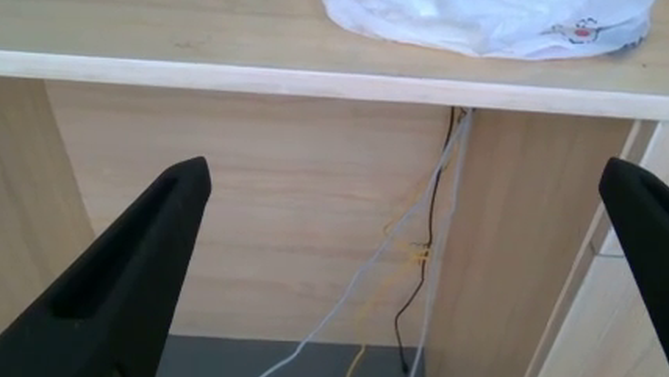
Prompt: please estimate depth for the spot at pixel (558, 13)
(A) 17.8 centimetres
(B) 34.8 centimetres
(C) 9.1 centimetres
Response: B

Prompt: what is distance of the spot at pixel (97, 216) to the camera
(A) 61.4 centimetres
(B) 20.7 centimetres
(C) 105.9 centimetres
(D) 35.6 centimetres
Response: C

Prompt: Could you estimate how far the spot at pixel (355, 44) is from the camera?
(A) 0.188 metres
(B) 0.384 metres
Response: B

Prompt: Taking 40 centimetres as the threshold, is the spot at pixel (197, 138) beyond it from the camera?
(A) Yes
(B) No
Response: A

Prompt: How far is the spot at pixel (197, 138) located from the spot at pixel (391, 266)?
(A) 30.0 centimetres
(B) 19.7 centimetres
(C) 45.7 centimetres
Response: C

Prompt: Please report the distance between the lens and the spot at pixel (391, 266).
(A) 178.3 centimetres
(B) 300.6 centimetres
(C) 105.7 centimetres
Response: C

